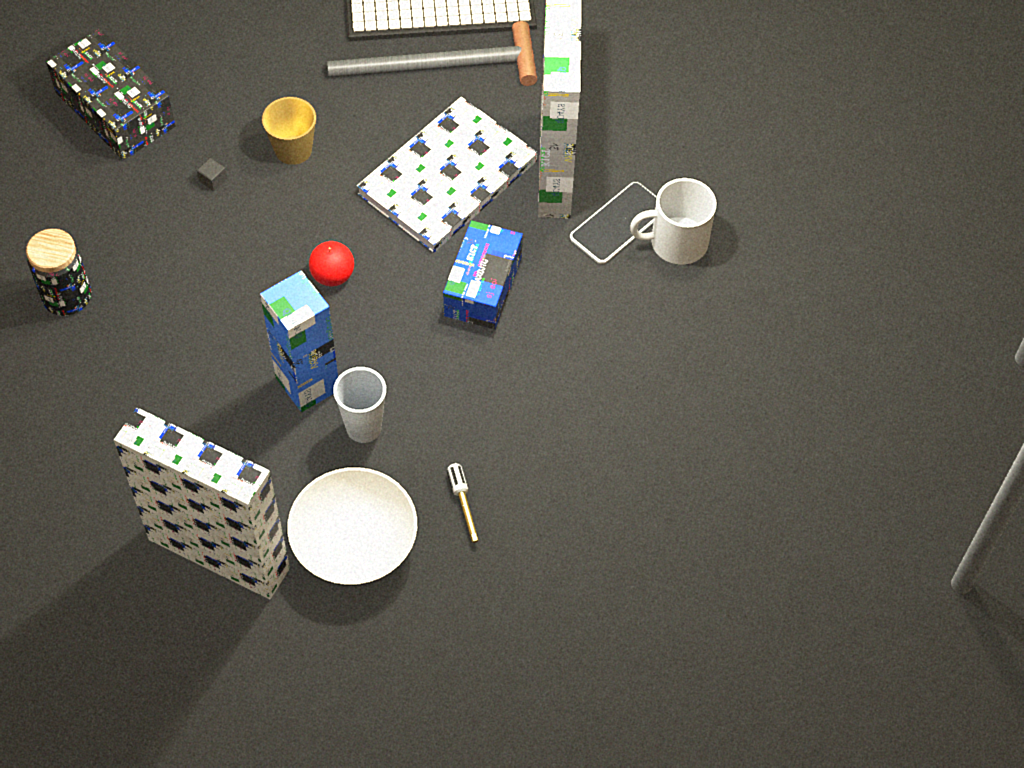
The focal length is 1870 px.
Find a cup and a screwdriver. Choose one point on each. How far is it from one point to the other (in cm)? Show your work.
Cup: at (361, 403), depth: about 261.5 cm
Screwdriver: at (460, 491), depth: about 255.8 cm
Gap in the image plane: about 18.4 cm
Depth gap = 261.5 - 255.8 = 5.7 cm
Straight-line distance = sqrt(gap in the image plane^2 + depth gap^2) = sqrt(18.4^2 + 5.7^2) = 19.3 cm
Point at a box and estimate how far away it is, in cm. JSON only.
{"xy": [300, 340], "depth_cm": 248.5}
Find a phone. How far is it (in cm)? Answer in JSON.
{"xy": [614, 223], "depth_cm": 279.9}
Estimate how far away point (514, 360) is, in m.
2.685
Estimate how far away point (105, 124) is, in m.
2.807
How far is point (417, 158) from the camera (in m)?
2.837
